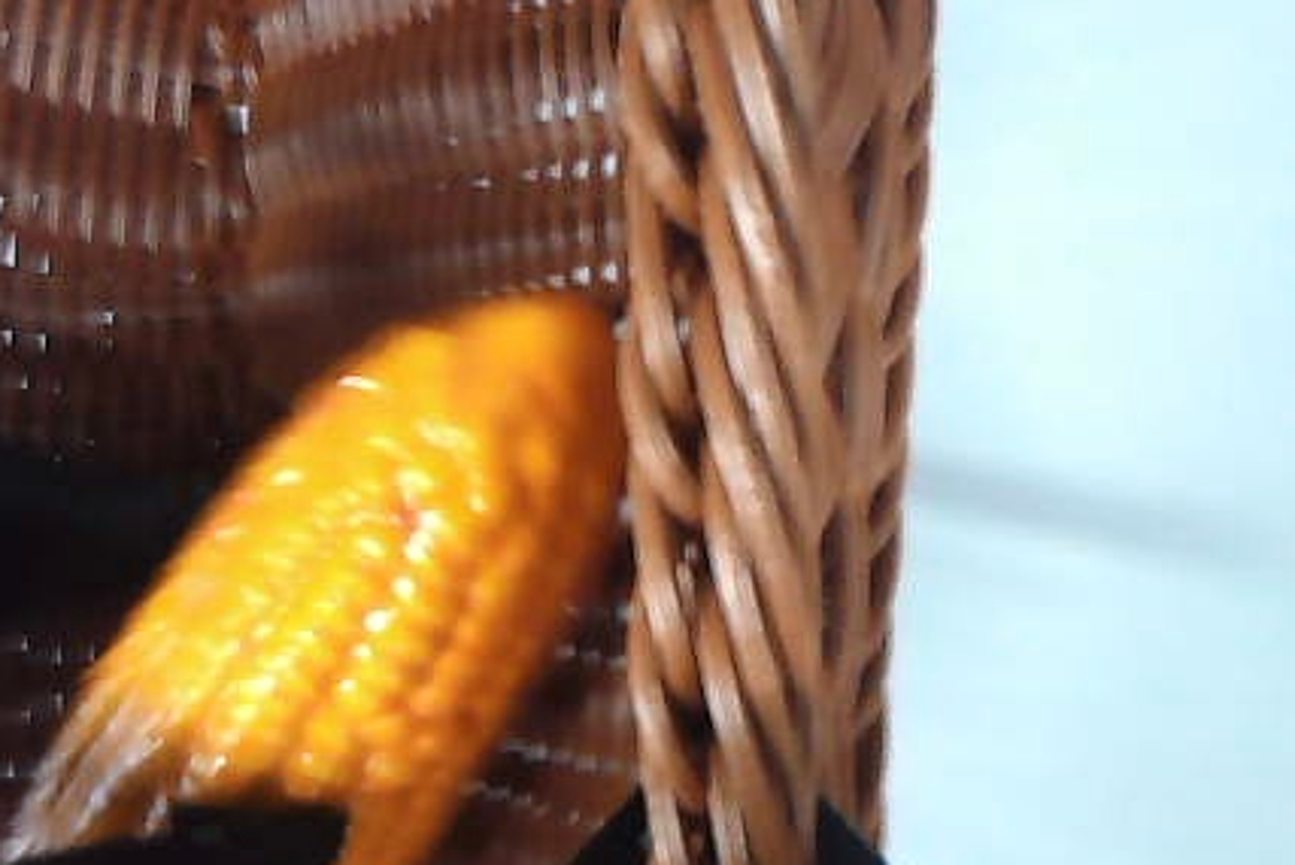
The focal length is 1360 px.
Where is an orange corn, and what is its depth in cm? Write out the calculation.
Pixel: (341, 641)
Endpoints: (164, 577), (461, 783)
Apparent span = sqrt((461 - 164)**2 + (783 - 577)**2) = 361 px
True span ~ 4.1 cm
Distance from the camera = focal length * true span / apparent span = 1360 * 4.1 / 361 = 15.4 cm
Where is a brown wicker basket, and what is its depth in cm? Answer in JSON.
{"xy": [186, 104], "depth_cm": 22.4}
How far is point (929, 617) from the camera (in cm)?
30.0
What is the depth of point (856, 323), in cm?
11.1
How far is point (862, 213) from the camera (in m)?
0.111
